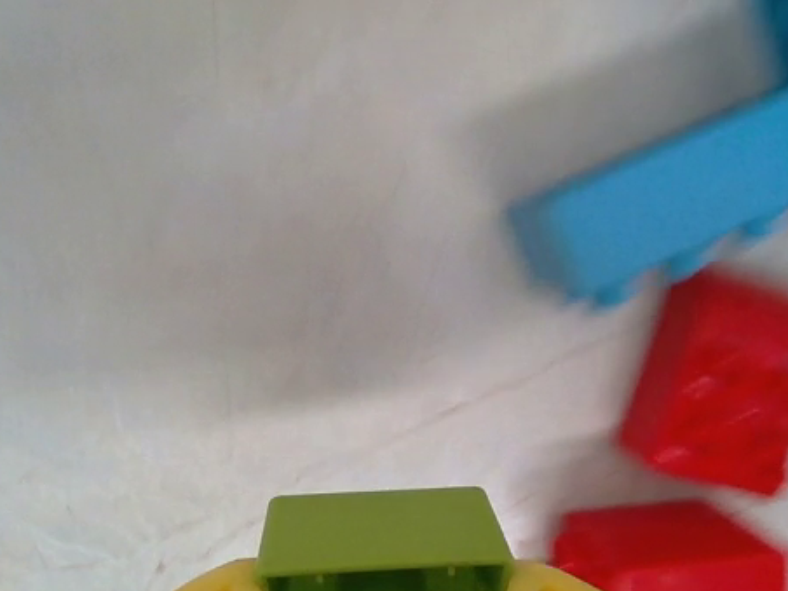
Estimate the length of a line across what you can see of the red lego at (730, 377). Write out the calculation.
Actual size ≈ 4.3 cm
Endpoints: (696, 479), (762, 286)
Size in the image = √((762 - 696)² + (479 - 286)²) = 204 px
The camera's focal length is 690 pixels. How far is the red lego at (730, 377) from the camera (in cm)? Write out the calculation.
Distance from the camera = focal length · actual size / size in the image = 690 · 4.3 / 204 = 14.5 cm
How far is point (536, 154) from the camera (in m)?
0.151
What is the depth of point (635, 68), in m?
0.150
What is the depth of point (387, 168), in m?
0.148
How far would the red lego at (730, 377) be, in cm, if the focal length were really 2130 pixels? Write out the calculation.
Distance from the camera = focal length · actual size / size in the image = 2130 · 4.3 / 204 = 44.9 cm
